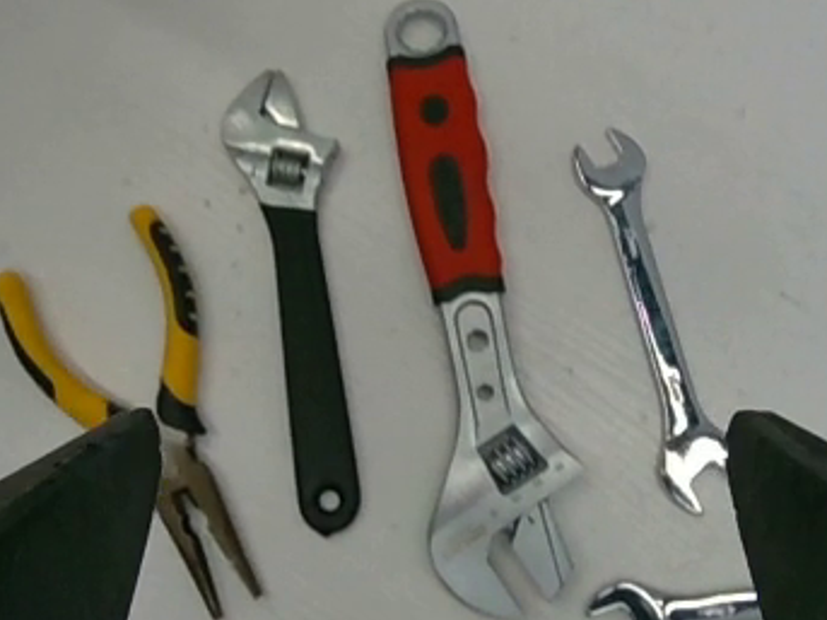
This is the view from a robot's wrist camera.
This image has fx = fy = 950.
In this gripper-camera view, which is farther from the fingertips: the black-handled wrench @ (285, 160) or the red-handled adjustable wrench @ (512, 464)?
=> black-handled wrench
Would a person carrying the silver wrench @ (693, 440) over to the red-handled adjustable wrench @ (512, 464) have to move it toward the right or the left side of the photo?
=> left
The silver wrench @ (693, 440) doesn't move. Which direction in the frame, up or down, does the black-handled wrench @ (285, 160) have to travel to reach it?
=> down
